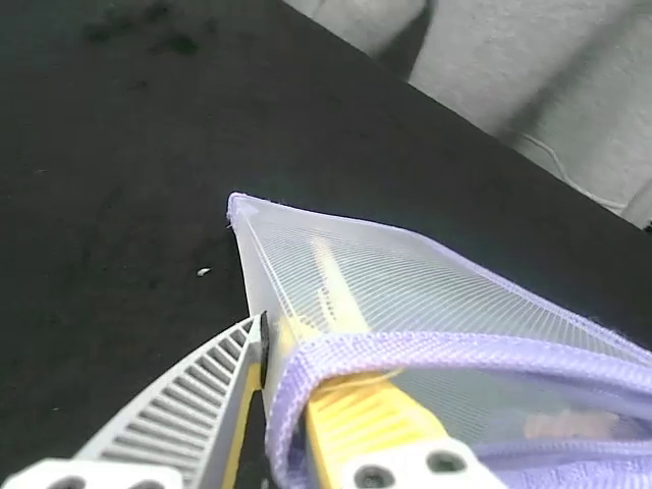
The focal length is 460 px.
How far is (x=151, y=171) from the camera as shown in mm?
293

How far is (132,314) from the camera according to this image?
0.822ft

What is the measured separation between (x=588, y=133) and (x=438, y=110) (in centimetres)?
21.4

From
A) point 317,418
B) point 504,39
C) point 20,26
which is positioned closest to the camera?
point 317,418

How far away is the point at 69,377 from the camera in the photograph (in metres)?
0.230

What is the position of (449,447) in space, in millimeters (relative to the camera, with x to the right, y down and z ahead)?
(22, 33, 74)

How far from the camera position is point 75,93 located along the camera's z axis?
307 mm

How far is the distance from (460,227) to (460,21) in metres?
0.275

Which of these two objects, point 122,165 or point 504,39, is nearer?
point 122,165

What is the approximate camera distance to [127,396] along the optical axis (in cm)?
23.2

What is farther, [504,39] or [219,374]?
[504,39]

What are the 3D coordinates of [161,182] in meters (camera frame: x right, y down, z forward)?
(-0.095, -0.035, 0.291)

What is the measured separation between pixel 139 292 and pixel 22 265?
62mm

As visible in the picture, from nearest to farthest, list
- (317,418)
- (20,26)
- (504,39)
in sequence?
(317,418) < (20,26) < (504,39)

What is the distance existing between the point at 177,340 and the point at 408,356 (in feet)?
0.590

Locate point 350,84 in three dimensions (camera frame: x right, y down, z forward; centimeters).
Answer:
(3.0, -12.4, 37.1)

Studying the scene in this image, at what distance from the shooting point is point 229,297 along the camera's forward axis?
268 millimetres

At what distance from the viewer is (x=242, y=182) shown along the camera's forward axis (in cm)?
30.5

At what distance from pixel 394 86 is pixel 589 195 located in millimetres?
286

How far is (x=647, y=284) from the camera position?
34.6 cm

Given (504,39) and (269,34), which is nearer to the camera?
(269,34)

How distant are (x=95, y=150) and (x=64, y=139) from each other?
0.020m

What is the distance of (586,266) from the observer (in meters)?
0.341
